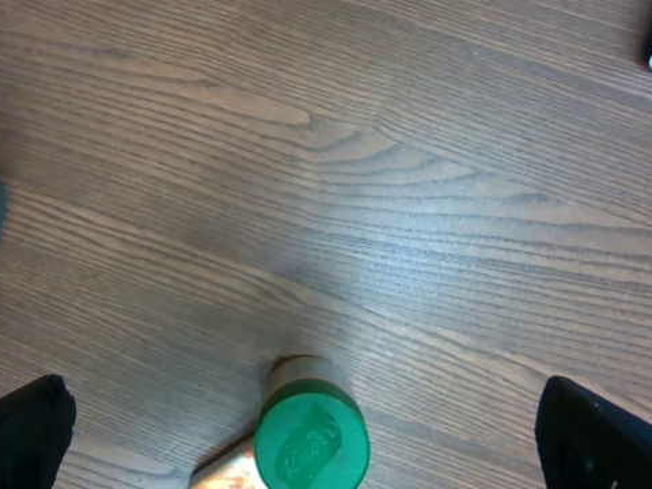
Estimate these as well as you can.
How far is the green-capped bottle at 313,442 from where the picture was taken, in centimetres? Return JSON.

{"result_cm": 24.3}

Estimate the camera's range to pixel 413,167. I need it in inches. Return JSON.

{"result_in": 13.2}

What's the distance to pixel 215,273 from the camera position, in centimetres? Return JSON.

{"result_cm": 32.3}

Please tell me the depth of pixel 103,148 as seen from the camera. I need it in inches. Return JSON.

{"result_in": 12.5}

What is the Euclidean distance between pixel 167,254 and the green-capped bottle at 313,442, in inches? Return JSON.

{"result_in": 6.7}

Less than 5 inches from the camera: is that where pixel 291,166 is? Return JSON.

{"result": false}

